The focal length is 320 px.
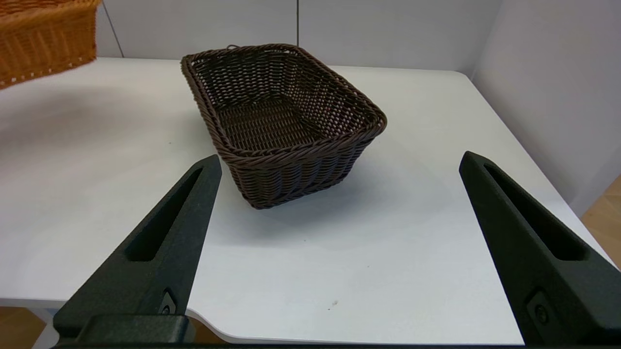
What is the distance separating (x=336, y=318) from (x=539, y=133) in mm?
553

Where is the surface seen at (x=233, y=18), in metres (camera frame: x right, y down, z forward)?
(-0.119, -0.411, 0.751)

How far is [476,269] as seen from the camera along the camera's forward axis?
0.377 metres

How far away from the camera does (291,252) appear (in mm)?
395

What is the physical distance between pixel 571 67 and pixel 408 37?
0.348m

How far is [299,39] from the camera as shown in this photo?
784 millimetres

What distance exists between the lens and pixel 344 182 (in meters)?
0.493

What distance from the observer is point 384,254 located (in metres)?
0.394

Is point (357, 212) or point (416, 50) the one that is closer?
point (357, 212)

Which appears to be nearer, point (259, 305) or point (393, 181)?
point (259, 305)

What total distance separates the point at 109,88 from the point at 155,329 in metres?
0.800

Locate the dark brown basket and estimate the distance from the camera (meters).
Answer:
(276, 121), 0.600 meters

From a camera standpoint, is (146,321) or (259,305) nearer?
(146,321)

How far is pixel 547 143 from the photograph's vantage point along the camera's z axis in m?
0.551

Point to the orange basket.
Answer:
(44, 39)

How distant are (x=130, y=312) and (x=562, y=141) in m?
0.702

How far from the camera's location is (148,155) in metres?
0.535

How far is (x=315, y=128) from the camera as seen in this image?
0.580 meters

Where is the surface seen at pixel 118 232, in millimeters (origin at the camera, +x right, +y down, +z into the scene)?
(-221, 64, 412)
